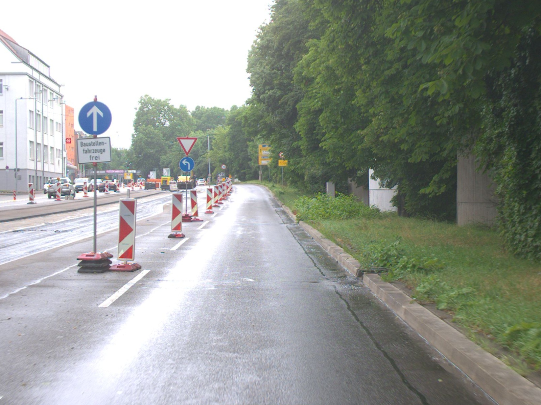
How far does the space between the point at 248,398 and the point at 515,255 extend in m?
14.5

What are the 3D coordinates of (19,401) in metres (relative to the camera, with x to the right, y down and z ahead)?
(-1.79, 1.41, 8.24)

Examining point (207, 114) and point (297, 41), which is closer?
point (207, 114)

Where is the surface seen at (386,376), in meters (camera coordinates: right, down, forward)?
(0.95, 1.42, 9.51)

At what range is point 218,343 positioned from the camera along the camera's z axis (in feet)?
36.9

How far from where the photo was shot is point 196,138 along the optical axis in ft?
149

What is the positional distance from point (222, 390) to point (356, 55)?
814 inches

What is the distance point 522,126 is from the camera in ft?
67.2

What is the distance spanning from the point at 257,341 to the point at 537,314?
2.77 metres

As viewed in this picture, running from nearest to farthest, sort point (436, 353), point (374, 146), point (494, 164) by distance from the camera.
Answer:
point (436, 353) < point (494, 164) < point (374, 146)

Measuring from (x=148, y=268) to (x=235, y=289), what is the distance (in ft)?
11.6

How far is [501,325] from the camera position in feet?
34.8

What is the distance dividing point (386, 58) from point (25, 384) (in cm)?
2024

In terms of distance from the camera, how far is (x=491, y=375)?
28.6ft

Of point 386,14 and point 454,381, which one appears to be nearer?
point 454,381

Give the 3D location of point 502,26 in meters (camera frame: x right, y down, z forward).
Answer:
(3.06, -2.31, 15.29)

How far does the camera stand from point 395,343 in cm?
1141

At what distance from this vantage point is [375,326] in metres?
12.7

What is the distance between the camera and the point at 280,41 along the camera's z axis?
2786 inches

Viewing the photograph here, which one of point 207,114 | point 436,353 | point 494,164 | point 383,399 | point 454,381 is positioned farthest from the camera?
point 207,114

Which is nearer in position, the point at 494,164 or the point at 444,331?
the point at 444,331

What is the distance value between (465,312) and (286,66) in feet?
194

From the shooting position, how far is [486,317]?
37.0 feet
